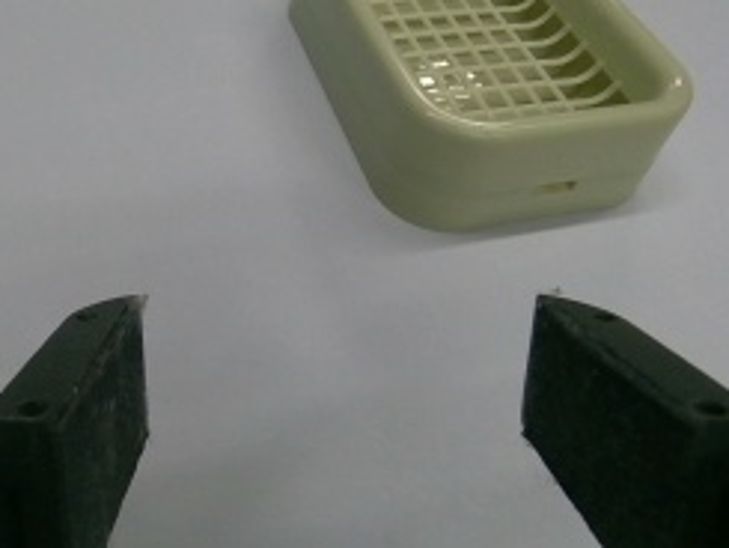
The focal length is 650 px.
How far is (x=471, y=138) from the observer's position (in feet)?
0.529

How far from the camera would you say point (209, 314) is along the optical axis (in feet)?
0.498

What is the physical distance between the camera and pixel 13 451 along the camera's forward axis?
61 mm

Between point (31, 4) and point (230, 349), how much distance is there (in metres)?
0.154

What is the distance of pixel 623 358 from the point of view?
0.085 meters

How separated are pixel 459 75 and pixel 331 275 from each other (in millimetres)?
78

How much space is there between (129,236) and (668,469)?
5.15 inches

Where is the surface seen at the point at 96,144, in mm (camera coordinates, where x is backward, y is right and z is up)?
(-178, -77, 37)

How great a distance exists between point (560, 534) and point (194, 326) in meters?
0.091

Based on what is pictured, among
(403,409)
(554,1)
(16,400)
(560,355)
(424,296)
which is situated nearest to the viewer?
(16,400)

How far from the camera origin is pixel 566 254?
18.7 cm

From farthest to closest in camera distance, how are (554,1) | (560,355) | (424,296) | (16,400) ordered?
(554,1) → (424,296) → (560,355) → (16,400)

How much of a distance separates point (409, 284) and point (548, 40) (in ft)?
0.336

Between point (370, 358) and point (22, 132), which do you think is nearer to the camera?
point (370, 358)

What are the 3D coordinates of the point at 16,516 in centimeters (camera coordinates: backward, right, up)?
(-6.2, -3.6, -2.5)

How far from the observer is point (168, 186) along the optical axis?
0.174m

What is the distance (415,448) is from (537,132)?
3.20 inches

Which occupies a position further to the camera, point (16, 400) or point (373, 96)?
point (373, 96)

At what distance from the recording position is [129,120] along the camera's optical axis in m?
0.187

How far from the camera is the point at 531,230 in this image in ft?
0.622

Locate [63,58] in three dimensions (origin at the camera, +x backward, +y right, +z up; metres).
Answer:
(-0.199, -0.097, 0.070)

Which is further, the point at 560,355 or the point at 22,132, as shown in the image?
the point at 22,132

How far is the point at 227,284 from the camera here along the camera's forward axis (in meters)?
0.158
